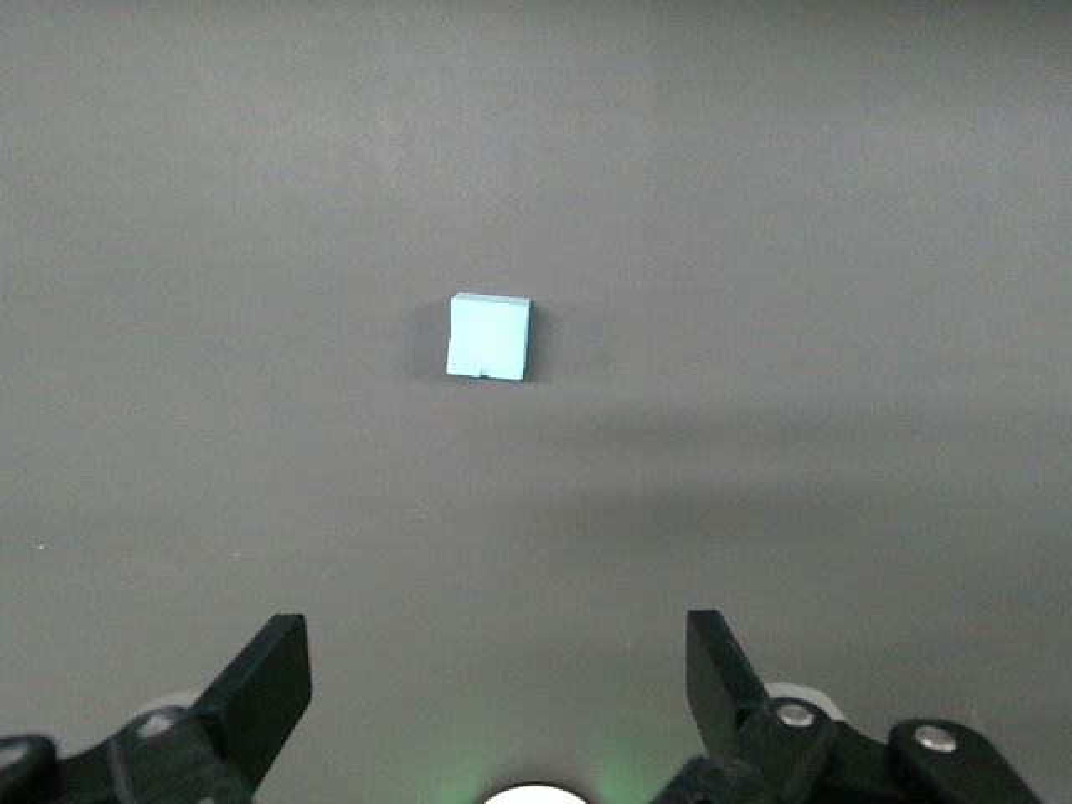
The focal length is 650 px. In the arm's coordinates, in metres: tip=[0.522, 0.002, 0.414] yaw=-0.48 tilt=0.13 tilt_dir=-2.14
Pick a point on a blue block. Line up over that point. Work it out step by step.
Blue block: at (489, 325)
Spot straight below the gripper: (534, 376)
Gap right in the image ≈ -0.033 m
Gap up in the image ≈ 0.052 m
Image right, in the arm's axes = (cos(yaw), sin(yaw)) = (cos(-0.48), sin(-0.48)) = (0.887, -0.462)
Image up, in the arm's axes = (-sin(yaw), cos(yaw)) = (0.462, 0.887)
Move = gap right × image right + gap up × image up = -0.033 × (0.887, -0.462) + 0.052 × (0.462, 0.887) = (-0.005, 0.061) m
Goal = tip + move = (0.522, 0.002) + (-0.005, 0.061) = (0.517, 0.063) m
Distance to move = √((-0.005)² + 0.061²) = 0.061 m
Already lined up (within 0.02 m)? 0.061 ≥ 0.02, so no
